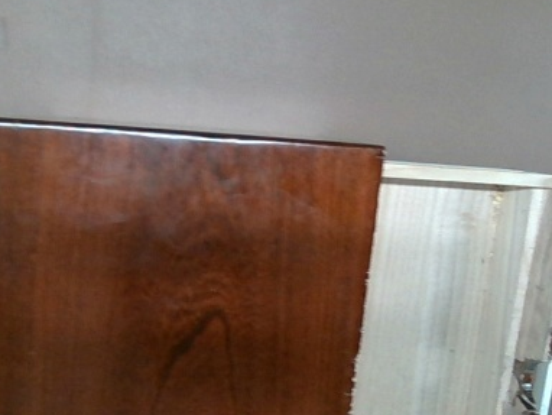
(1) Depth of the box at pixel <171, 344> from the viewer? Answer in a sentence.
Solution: The distance between the lens and the box at pixel <171, 344> is 36.3 cm.
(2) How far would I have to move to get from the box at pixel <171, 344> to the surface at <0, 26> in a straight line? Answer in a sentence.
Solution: The estimated distance from the surface at <0, 26> to the box at pixel <171, 344> is 35.6 cm.
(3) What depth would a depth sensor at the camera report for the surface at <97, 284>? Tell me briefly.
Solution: The camera depth at the surface at <97, 284> is 34.9 cm.
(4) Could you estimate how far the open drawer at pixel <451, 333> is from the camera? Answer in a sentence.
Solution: The z-distance from the camera to the open drawer at pixel <451, 333> is 49.8 cm.
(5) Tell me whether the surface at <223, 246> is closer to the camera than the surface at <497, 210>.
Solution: yes
